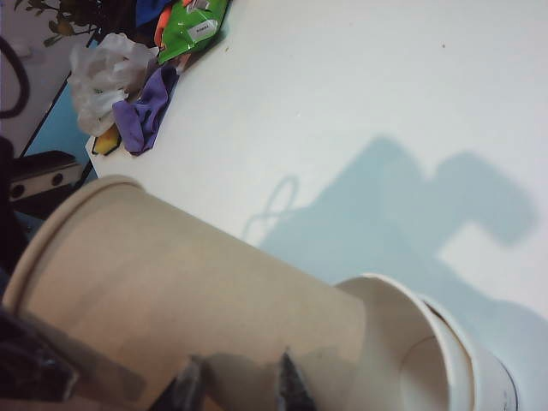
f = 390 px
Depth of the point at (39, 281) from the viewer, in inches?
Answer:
~4.0 inches.
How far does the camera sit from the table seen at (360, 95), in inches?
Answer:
~14.4 inches.
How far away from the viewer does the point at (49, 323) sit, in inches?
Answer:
~3.9 inches.
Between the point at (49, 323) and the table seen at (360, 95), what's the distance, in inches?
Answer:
~12.8 inches.
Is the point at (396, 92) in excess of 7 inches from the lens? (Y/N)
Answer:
Y.
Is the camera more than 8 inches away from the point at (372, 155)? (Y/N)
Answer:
Y.
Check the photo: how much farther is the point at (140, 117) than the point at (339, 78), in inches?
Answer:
~12.7 inches.
